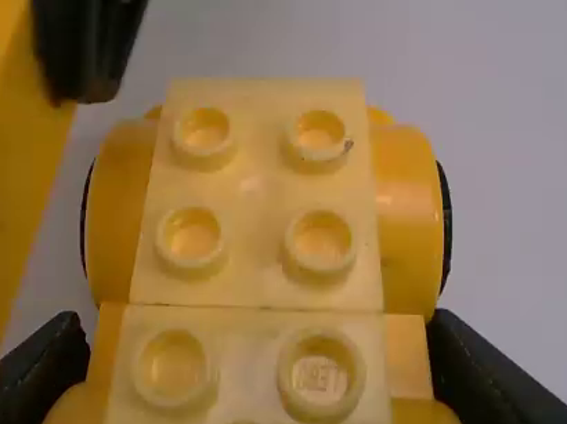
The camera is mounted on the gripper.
The three-part move needed to put the fingertips on the yellow studded block at <262, 216> is 0.002 m right, 0.034 m up and 0.011 m back.
